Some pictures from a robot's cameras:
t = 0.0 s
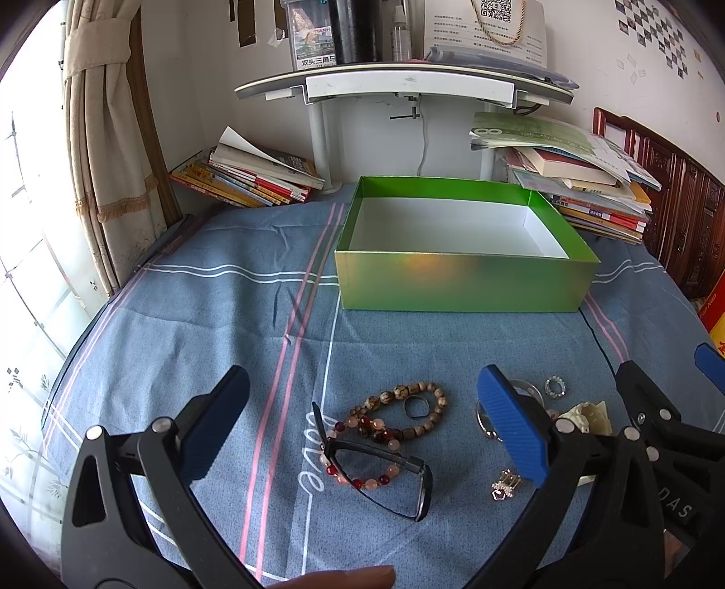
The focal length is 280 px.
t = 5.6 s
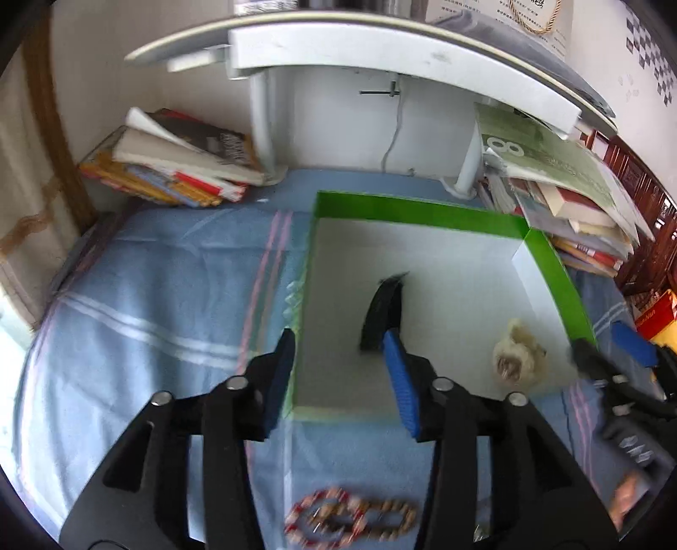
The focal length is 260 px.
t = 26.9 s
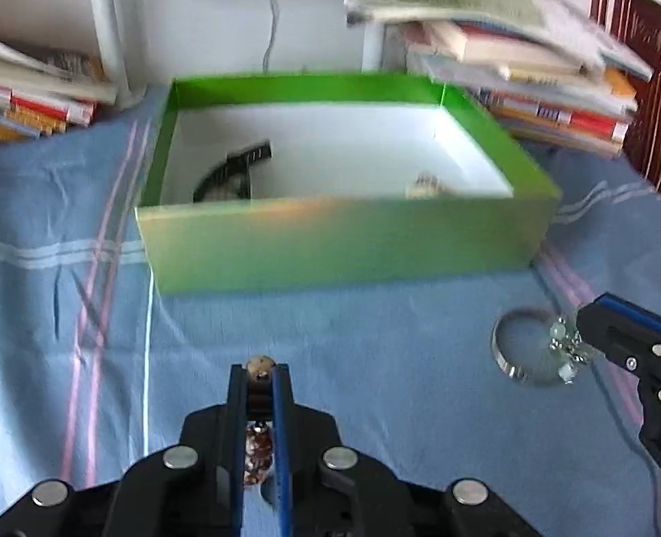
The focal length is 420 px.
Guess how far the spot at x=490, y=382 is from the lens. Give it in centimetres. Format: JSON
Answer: {"value_cm": 23.8}
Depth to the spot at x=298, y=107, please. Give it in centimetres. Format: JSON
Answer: {"value_cm": 38.3}
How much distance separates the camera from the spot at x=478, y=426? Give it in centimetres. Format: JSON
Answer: {"value_cm": 21.7}
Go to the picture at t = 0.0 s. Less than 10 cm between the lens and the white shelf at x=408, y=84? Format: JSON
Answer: {"value": false}
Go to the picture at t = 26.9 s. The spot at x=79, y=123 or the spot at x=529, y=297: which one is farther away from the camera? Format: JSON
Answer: {"value": "spot at x=79, y=123"}
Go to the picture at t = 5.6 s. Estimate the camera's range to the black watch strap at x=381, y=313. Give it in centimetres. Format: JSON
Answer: {"value_cm": 21.7}
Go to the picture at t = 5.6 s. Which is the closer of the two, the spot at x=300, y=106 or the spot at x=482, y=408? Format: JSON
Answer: {"value": "spot at x=482, y=408"}
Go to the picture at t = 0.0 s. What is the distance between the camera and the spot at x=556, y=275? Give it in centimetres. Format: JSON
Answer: {"value_cm": 22.4}
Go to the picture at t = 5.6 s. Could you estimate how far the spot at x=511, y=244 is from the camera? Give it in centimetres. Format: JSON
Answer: {"value_cm": 28.3}
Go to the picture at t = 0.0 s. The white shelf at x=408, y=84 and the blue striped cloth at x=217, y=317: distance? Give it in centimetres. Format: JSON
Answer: {"value_cm": 34.1}
